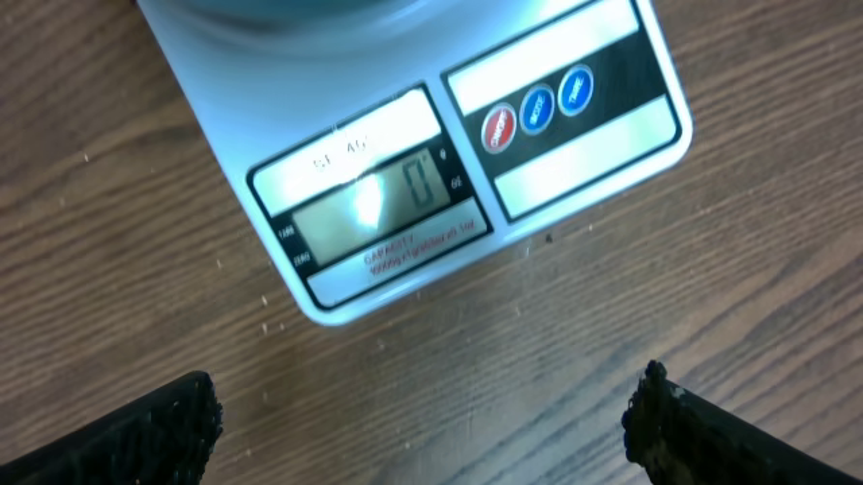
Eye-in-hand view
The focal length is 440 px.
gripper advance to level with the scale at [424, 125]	7.8 cm
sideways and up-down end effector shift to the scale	Left 0.2 cm, then up 4.3 cm
